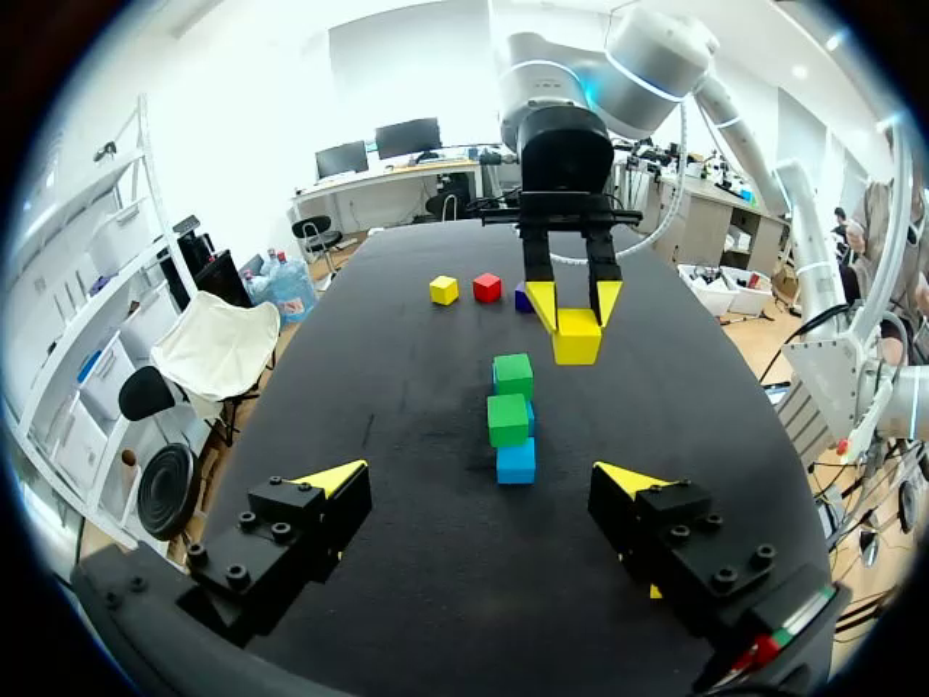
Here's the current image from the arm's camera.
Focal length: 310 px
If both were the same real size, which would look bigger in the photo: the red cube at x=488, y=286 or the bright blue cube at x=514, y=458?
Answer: the bright blue cube
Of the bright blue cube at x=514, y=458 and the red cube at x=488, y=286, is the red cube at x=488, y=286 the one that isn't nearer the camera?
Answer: yes
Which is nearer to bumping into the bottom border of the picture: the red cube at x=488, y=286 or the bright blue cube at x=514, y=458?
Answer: the bright blue cube
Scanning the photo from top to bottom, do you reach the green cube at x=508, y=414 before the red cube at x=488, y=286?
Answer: no
